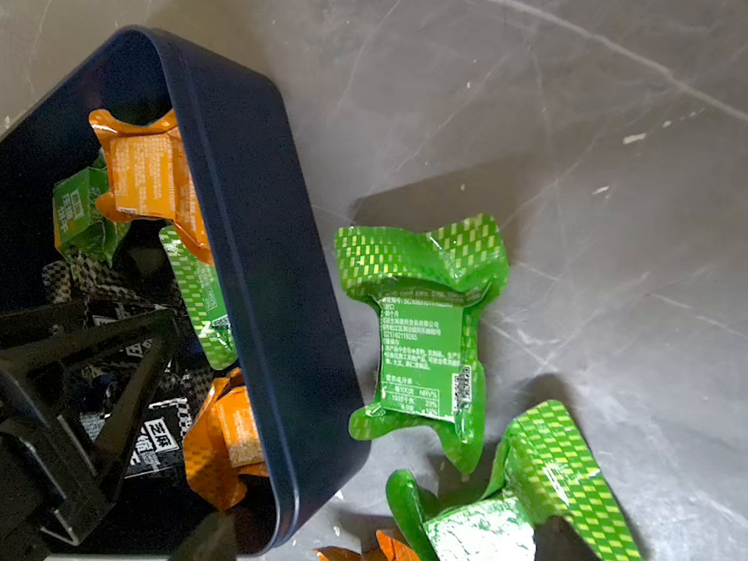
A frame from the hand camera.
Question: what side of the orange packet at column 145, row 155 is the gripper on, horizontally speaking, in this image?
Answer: right

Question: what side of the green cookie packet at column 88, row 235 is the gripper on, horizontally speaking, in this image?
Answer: right

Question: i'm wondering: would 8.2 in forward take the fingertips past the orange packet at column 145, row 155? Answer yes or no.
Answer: yes

